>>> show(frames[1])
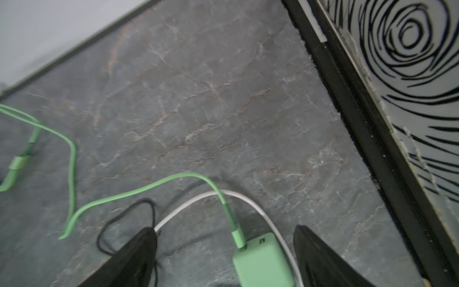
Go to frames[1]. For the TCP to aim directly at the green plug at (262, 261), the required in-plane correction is 3.3 cm right and 5.1 cm down.
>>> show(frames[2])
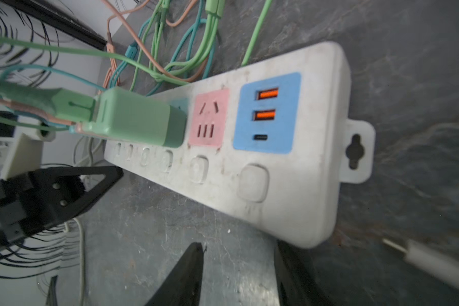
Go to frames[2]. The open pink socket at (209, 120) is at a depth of 10.8 cm.
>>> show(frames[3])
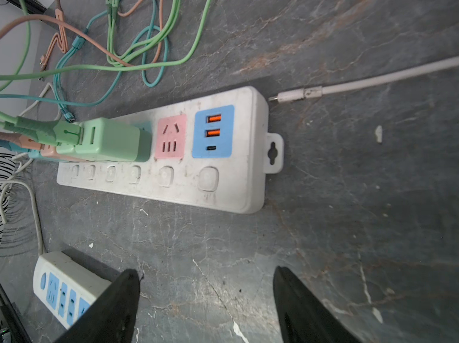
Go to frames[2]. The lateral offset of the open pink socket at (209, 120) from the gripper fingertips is 1.6 cm left.
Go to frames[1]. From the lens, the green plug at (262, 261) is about 12.9 cm away.
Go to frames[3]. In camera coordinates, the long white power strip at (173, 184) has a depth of 15.7 cm.
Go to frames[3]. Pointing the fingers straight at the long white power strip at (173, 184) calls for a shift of 2.3 cm left and 0.3 cm up.
